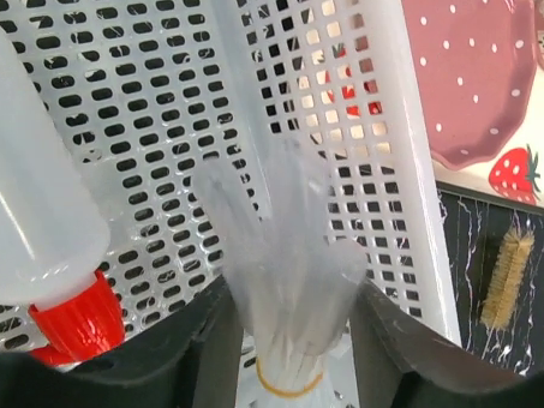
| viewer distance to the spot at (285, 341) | 15.3 cm |
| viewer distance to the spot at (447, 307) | 24.2 cm |
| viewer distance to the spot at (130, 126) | 25.6 cm |
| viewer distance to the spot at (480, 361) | 7.3 cm |
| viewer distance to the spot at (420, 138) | 22.3 cm |
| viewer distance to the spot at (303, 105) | 26.2 cm |
